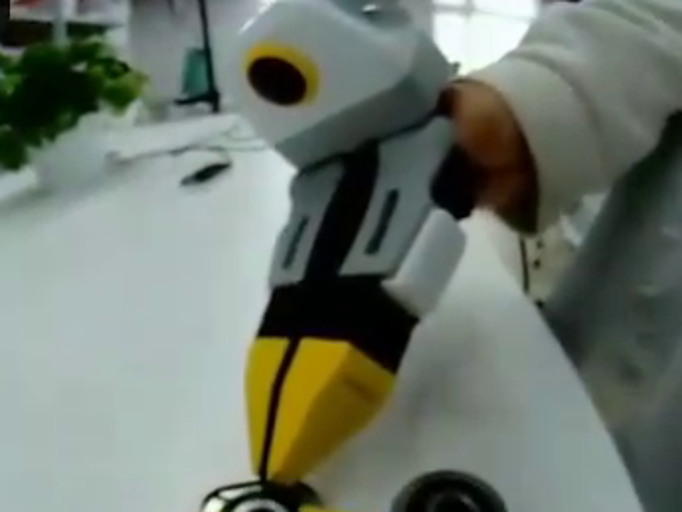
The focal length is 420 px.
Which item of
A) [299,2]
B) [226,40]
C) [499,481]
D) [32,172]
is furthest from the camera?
[226,40]

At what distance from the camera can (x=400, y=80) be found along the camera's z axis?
0.134m

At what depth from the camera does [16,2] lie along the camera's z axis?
7.829 feet

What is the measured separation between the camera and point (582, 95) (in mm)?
173

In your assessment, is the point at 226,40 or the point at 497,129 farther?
the point at 226,40

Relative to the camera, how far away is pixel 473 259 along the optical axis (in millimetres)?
339

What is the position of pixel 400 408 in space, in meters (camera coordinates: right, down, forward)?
(0.029, 0.069, 0.185)

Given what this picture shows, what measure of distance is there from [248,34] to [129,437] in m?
0.174

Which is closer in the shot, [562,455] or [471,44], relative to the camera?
[562,455]

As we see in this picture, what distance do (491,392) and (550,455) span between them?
4.7cm

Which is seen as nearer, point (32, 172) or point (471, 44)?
point (32, 172)

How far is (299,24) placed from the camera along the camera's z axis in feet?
0.418

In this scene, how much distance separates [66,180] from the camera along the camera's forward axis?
0.615 meters

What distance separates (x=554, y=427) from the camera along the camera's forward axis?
17.2cm

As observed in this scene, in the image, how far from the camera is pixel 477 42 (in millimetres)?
4644

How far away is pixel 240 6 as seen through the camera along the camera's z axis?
4.496 m

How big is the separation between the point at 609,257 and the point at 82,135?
2.435 ft

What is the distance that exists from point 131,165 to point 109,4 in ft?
13.179

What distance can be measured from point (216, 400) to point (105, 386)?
6.3 cm

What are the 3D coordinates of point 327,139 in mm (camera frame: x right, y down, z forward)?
(-4, -47, 165)

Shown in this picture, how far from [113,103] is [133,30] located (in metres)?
4.856

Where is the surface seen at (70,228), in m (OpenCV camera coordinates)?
(-0.318, -0.044, 0.428)

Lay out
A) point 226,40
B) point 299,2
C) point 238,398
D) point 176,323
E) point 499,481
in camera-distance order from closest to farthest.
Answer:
point 299,2
point 499,481
point 238,398
point 176,323
point 226,40
